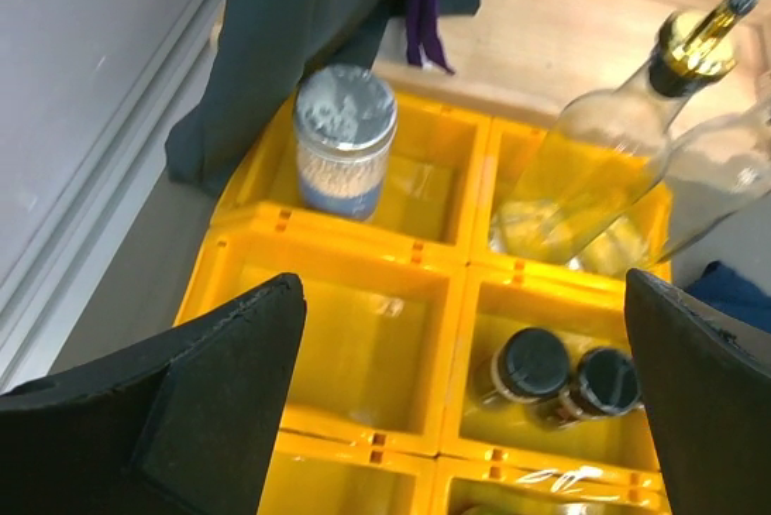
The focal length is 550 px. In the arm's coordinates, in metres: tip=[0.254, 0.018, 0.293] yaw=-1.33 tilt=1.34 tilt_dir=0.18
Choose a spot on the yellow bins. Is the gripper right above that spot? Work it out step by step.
Yellow bins: pixel (353, 249)
Where the gripper would land: (373, 407)
Offset right in the picture ≈ -0.026 m
Offset up in the picture ≈ 0.088 m
Picture right, in the arm's axes = (cos(yaw), sin(yaw)) = (cos(-1.33), sin(-1.33)) = (0.238, -0.971)
Picture up, in the arm's axes = (-sin(yaw), cos(yaw)) = (0.971, 0.238)
Move = offset right × picture right + offset up × picture up = -0.026 × (0.238, -0.971) + 0.088 × (0.971, 0.238) = (0.079, 0.046) m
New position = tip + move = (0.254, 0.018) + (0.079, 0.046) = (0.333, 0.064) m
Length of the move = √(0.079² + 0.046²) = 0.091 m
Lined up (within 0.02 m)? 0.091 ≥ 0.02, so no
